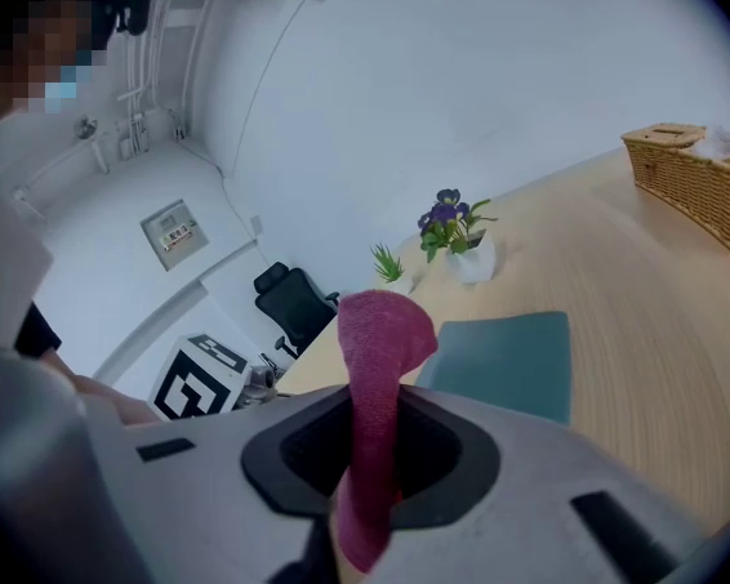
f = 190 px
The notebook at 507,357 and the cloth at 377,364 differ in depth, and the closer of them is the cloth.
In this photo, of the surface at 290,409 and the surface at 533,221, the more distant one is the surface at 533,221.
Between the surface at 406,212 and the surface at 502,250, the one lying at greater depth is the surface at 406,212.
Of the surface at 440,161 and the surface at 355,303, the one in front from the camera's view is the surface at 355,303.
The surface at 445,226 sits 0.260 metres from the camera.
